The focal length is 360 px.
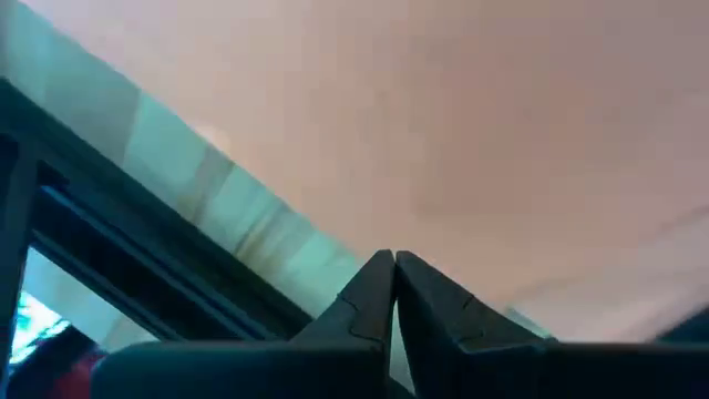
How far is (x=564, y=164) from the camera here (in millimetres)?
114

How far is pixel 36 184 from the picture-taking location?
0.507 ft

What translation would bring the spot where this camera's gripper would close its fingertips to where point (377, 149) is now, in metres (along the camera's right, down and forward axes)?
(-0.003, -0.039, 0.021)

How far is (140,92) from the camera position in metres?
0.147

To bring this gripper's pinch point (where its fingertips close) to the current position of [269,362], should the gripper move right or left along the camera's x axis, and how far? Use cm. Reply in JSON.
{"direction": "left", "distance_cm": 1.8}

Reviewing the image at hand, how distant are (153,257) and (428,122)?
5.49 inches

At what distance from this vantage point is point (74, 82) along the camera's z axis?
0.155 meters

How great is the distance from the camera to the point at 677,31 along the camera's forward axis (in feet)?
0.293

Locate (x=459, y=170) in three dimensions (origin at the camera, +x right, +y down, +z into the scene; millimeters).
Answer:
(36, -12, 126)

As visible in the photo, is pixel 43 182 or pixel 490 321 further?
pixel 43 182

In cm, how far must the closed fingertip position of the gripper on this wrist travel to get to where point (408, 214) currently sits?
3.6

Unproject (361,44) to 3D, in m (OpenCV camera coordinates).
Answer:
(0.001, -0.050, 0.114)

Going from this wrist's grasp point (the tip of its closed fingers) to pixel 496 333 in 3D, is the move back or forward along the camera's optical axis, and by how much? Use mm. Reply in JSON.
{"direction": "back", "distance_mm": 51}

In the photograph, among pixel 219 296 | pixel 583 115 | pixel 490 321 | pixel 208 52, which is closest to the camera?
pixel 490 321

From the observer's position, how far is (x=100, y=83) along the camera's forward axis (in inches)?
5.95

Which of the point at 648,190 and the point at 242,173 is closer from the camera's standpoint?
the point at 648,190

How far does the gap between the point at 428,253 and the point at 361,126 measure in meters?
0.059

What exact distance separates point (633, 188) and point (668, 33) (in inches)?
1.73

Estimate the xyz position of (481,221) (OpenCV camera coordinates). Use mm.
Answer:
(46, 7, 133)

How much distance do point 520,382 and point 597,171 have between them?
9.8cm

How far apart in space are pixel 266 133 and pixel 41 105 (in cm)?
11.9

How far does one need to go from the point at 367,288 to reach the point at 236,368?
0.145 ft

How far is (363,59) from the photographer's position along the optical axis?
116 millimetres

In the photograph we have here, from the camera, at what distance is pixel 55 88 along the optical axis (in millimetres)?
160

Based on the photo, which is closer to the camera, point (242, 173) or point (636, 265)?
point (636, 265)

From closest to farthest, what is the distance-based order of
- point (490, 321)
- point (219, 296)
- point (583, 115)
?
point (490, 321) → point (583, 115) → point (219, 296)

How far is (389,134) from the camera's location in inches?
4.98
